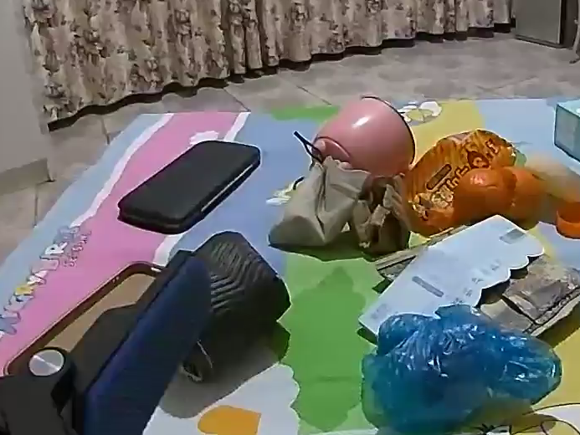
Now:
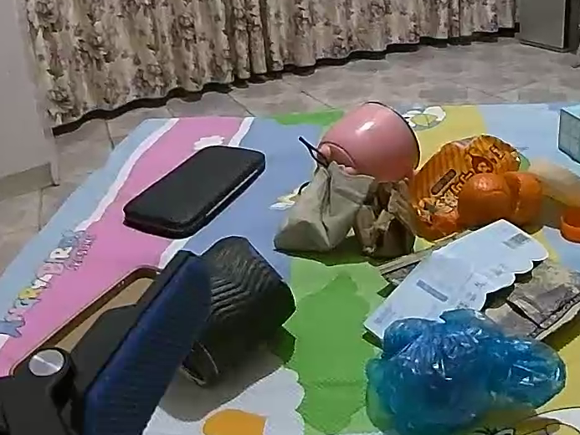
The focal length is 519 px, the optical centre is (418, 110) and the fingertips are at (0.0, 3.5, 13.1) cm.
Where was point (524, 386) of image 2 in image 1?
[520, 383]
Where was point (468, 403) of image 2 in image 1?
[463, 400]
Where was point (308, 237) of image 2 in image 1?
[303, 233]
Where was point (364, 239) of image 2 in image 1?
[359, 234]
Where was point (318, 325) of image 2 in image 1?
[313, 321]
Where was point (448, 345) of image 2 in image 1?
[443, 341]
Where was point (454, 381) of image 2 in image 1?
[449, 378]
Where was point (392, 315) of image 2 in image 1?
[387, 311]
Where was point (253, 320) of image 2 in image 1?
[247, 316]
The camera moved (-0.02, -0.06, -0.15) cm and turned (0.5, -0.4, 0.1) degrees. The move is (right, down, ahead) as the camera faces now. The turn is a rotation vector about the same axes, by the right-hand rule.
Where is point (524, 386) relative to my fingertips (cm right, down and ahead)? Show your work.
Match in image 1: (520, 383)
Lens distortion: too large to triangulate
Depth: about 21.2 cm
Right of the camera: about 4.9 cm
Down from the camera: about 12.8 cm
From the fingertips = (right, down, depth) - fingertips = (4.9, 12.8, 21.2) - (0.0, 3.5, 13.1) = (4.9, 9.3, 8.1) cm
Between the fingers? no
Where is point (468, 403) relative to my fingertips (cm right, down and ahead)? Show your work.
Match in image 1: (463, 400)
Lens distortion: too large to triangulate
Depth: about 20.7 cm
Right of the camera: about 2.3 cm
Down from the camera: about 13.3 cm
From the fingertips = (right, down, depth) - fingertips = (2.3, 13.3, 20.7) - (0.0, 3.5, 13.1) = (2.3, 9.8, 7.6) cm
Between the fingers? no
